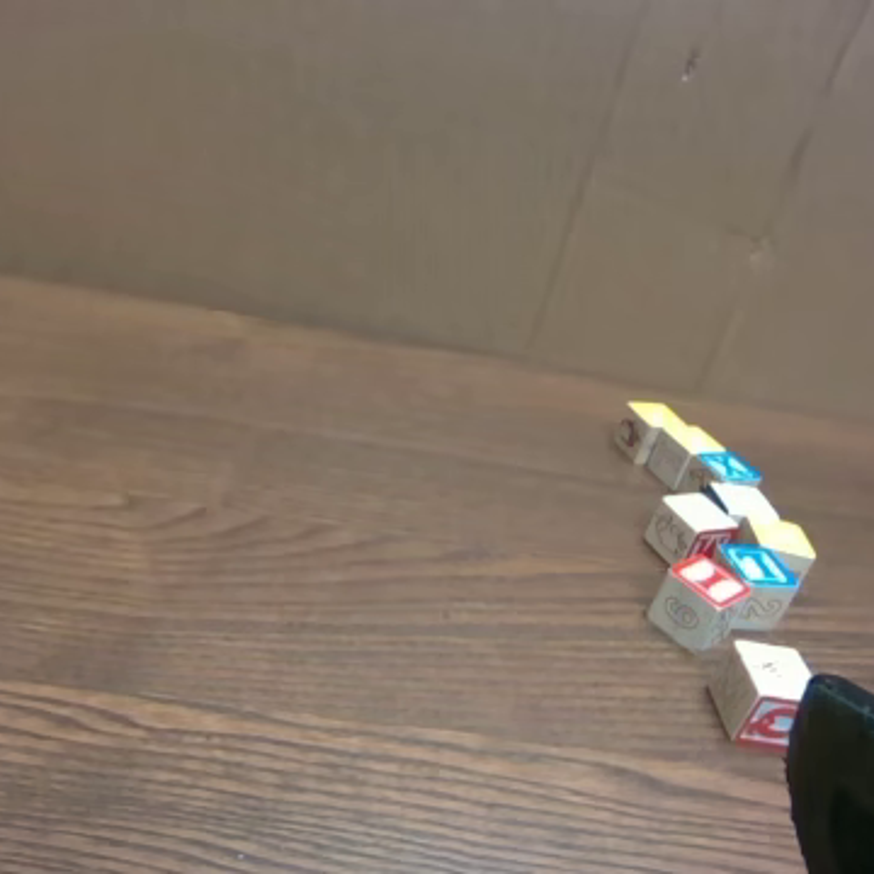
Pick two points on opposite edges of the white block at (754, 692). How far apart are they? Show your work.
Physical span: about 4.2 cm
Edge pixels: (738, 743), (770, 647)
Span in pixels = sqrt((770 - 738)^2 + (743 - 647)^2) = 101 px
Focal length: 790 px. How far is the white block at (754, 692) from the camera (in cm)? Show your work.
Depth = focal length * physical span / span in pixels = 790 * 4.2 / 101 = 32.9 cm
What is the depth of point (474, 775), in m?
0.29
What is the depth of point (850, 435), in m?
0.63
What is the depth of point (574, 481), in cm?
48.3
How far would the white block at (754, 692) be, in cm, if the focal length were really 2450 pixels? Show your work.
Depth = focal length * physical span / span in pixels = 2450 * 4.2 / 101 = 101.9 cm
